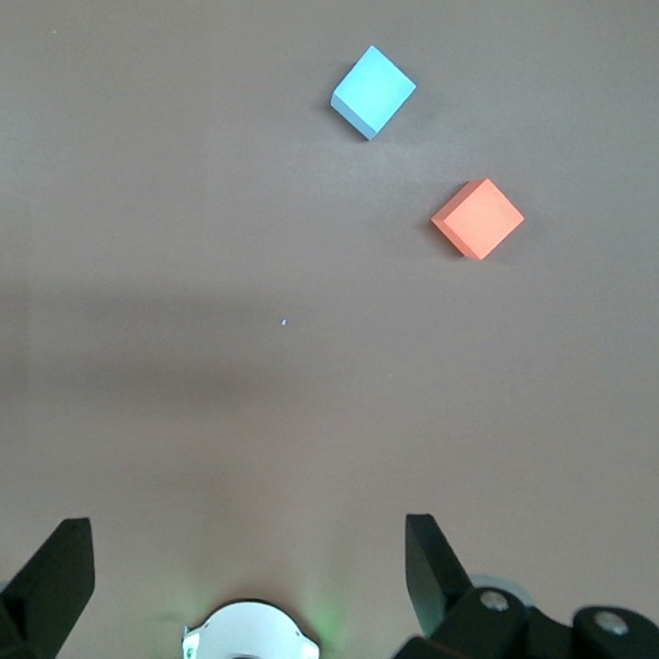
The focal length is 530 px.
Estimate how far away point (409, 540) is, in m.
0.150
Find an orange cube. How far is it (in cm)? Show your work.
Location: (478, 218)
Edges: (453, 243), (502, 193)
Span in pixels = √((502 − 453)² + (243 − 193)²) = 70 px
Physical span ≈ 6.9 cm
Distance = focal length × physical span ÷ span in pixels = 530 × 6.9 ÷ 70 = 52.2 cm
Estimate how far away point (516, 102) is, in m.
0.581
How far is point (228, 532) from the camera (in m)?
0.707
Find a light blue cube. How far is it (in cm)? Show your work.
Location: (374, 89)
Edges: (348, 73), (394, 112)
Span in pixels = √((394 − 348)² + (112 − 73)²) = 60 px
Physical span ≈ 6.0 cm
Distance = focal length × physical span ÷ span in pixels = 530 × 6.0 ÷ 60 = 53.0 cm
